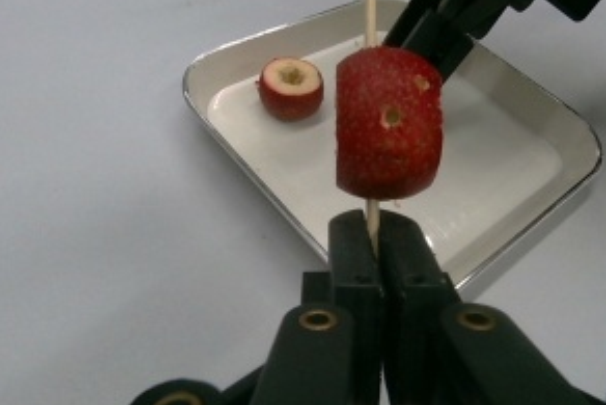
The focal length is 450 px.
So in this shot, is the red fruit at x=391, y=115 right or left of the metal tray at x=521, y=158?

left

At a 3 centimeters opening, is the red fruit at x=391, y=115 narrow enough for the gripper fingers?

yes

The metal tray at x=521, y=158 is fixed. To meet it, should the red fruit at x=391, y=115 go farther from the camera or closer to the camera? Reply with one of those two words.

farther

